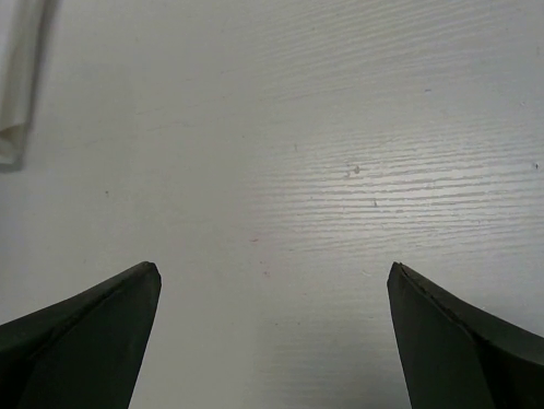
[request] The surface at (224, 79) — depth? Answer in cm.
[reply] approx. 29.1 cm
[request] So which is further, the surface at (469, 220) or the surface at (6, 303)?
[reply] the surface at (6, 303)
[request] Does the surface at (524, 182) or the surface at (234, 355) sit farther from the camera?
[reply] the surface at (234, 355)
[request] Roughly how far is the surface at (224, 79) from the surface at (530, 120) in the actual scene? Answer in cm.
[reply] approx. 18.5 cm
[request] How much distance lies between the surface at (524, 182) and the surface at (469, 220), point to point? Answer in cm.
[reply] approx. 3.2 cm
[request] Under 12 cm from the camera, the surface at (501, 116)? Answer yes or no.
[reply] no
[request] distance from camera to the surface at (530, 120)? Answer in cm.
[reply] approx. 20.9 cm
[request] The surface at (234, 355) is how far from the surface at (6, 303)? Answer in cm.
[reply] approx. 21.5 cm
